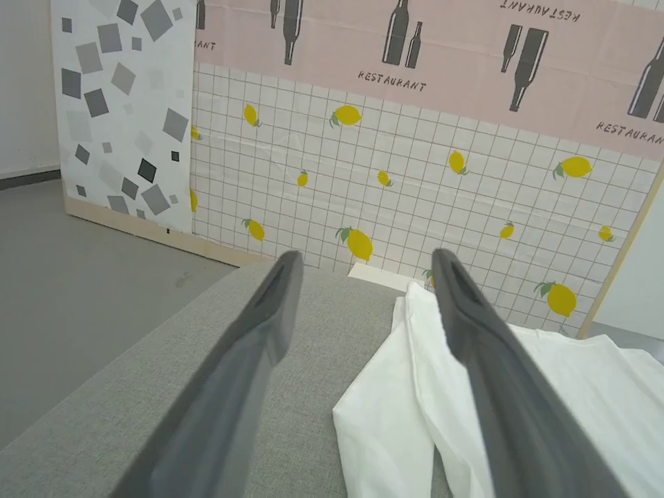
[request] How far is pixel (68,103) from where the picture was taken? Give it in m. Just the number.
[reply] 1.137
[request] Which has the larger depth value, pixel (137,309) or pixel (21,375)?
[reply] pixel (137,309)
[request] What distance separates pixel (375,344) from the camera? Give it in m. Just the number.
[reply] 0.383
